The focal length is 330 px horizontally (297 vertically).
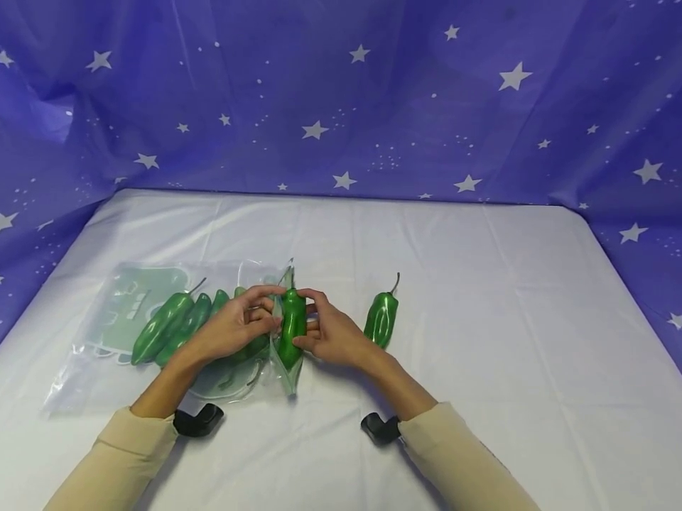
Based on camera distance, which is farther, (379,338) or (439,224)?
(439,224)

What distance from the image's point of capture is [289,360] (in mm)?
457

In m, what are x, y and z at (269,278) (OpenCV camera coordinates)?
(-0.121, 0.044, 0.560)

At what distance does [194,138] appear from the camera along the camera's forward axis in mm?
580

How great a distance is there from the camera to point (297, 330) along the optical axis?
47.3 cm

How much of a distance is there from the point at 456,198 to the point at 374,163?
0.659 ft

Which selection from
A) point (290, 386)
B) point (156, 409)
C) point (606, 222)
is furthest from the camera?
point (606, 222)

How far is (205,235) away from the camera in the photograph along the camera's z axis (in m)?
0.633

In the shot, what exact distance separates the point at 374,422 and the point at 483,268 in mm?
360

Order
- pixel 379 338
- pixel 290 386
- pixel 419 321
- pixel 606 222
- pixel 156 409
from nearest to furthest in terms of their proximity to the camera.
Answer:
pixel 156 409
pixel 290 386
pixel 379 338
pixel 419 321
pixel 606 222

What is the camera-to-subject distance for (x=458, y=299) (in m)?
0.567

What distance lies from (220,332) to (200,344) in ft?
0.083

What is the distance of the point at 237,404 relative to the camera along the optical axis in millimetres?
438

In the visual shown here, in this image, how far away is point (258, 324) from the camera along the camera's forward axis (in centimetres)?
40.4

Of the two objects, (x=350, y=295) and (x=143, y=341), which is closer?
(x=143, y=341)

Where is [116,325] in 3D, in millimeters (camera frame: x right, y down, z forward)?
(-338, 117, 496)

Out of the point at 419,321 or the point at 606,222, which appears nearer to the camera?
the point at 419,321

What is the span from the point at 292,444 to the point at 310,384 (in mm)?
81

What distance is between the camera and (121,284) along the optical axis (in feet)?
1.759

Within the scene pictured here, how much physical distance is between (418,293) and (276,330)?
0.258 m

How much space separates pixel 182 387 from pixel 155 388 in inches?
1.07

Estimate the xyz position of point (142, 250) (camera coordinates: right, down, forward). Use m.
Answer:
(-0.360, -0.011, 0.600)

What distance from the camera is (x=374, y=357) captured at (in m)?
0.397
